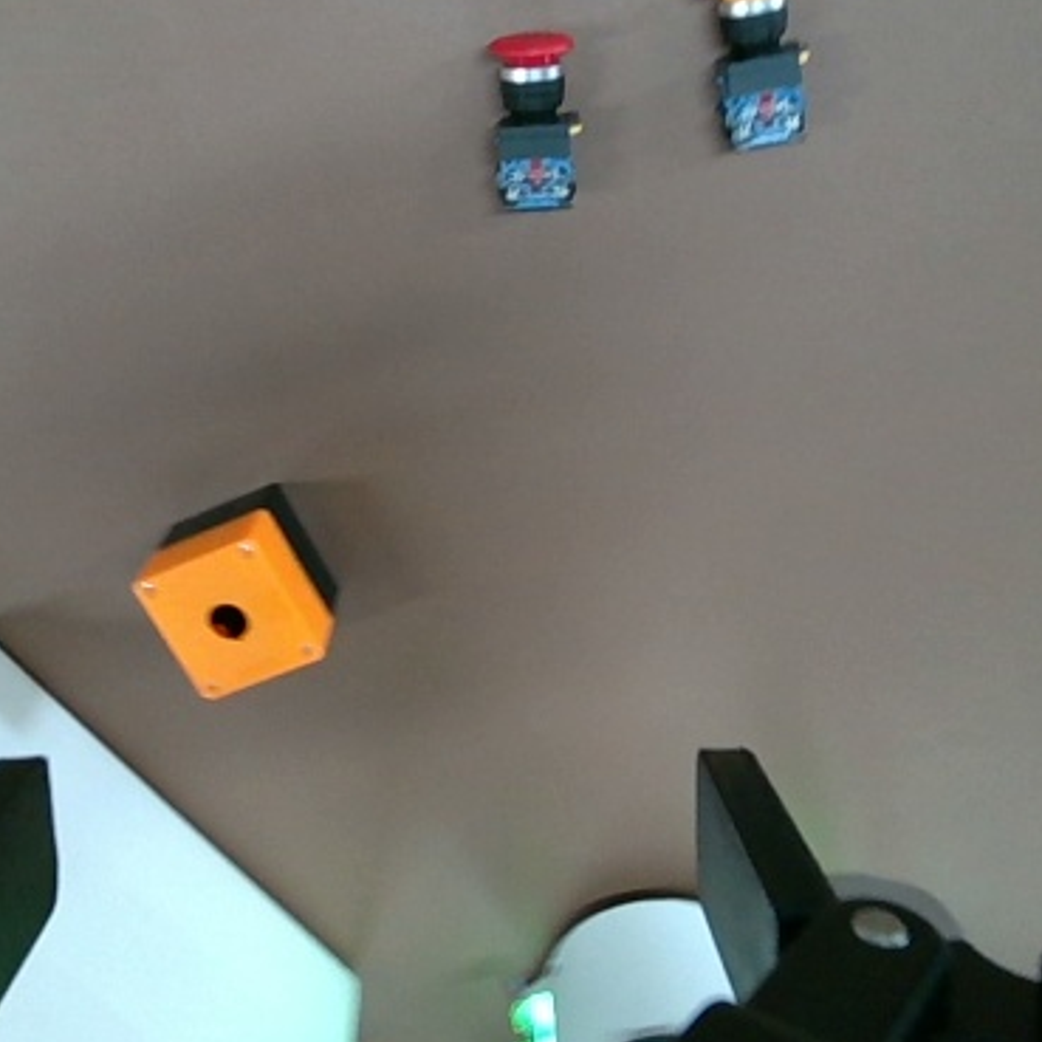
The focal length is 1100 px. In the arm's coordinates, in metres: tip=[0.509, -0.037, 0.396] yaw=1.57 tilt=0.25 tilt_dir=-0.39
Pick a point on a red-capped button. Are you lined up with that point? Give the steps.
Red-capped button: pixel (532, 46)
Going straight down, the gripper lands at: (495, 217)
Offset right in the picture ≈ 0.017 m
Offset up in the picture ≈ 0.082 m
Picture right, in the arm's axes = (cos(yaw), sin(yaw)) = (cos(1.57), sin(1.57)) = (0.001, 1.000)
Picture up, in the arm's axes = (-sin(yaw), cos(yaw)) = (-1.000, 0.001)
Move = offset right × picture right + offset up × picture up = 0.017 × (0.001, 1.000) + 0.082 × (-1.000, 0.001) = (-0.082, 0.017) m
Target = tip + move = (0.509, -0.037) + (-0.082, 0.017) = (0.427, -0.020) m
Distance to move = √((-0.082)² + 0.017²) = 0.084 m
Lined up (within 0.02 m)? 0.084 ≥ 0.02, so no
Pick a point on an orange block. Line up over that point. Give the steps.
Orange block: pixel (235, 588)
Going straight down, the gripper lands at: (495, 217)
Offset right in the picture ≈ -0.127 m
Offset up in the picture ≈ -0.178 m
Picture right, in the arm's axes = (cos(yaw), sin(yaw)) = (cos(1.57), sin(1.57)) = (0.001, 1.000)
Picture up, in the arm's axes = (-sin(yaw), cos(yaw)) = (-1.000, 0.001)
Move = offset right × picture right + offset up × picture up = -0.127 × (0.001, 1.000) + (-0.178) × (-1.000, 0.001) = (0.178, -0.127) m
Target = tip + move = (0.509, -0.037) + (0.178, -0.127) = (0.687, -0.164) m
Distance to move = √(0.178² + (-0.127)²) = 0.219 m
Lined up to begin with (within 0.02 m)? 0.219 ≥ 0.02, so no
